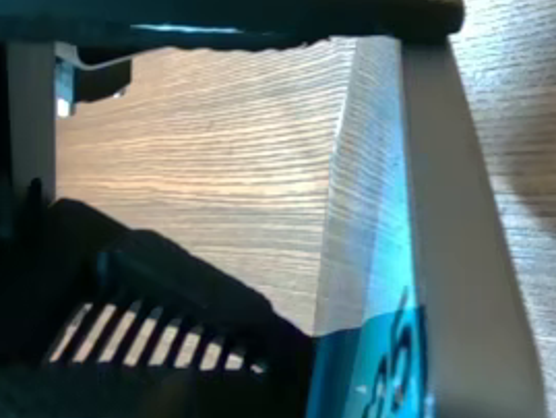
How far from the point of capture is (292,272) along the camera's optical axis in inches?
11.12

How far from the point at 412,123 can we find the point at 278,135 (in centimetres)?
22.5

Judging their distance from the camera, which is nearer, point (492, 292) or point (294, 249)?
point (492, 292)

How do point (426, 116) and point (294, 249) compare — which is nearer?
point (426, 116)

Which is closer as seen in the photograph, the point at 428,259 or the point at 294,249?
the point at 428,259

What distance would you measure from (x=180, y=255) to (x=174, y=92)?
0.797 ft

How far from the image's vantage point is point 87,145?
1.600 ft

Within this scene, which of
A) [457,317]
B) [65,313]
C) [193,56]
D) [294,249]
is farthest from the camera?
[193,56]

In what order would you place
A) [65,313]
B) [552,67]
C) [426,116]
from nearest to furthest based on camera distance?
[426,116] → [65,313] → [552,67]

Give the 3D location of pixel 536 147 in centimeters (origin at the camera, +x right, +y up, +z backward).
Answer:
(7.5, 1.8, -19.2)

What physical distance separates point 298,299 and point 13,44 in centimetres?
17.8

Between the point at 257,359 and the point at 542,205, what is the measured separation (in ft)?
0.33

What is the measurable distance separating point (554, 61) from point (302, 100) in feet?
0.39

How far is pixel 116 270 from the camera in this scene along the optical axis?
15.1cm

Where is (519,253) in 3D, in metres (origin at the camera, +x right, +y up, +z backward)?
(0.071, -0.013, -0.195)

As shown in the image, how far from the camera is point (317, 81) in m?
0.28

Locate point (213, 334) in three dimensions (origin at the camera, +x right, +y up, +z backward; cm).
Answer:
(-1.3, -2.6, -14.1)

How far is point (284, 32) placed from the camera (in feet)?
0.26

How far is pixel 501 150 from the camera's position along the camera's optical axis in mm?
202

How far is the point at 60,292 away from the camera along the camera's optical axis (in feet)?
0.46

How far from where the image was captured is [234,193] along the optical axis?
0.32m

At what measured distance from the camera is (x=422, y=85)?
0.260ft

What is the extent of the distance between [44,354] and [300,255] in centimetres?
15.8
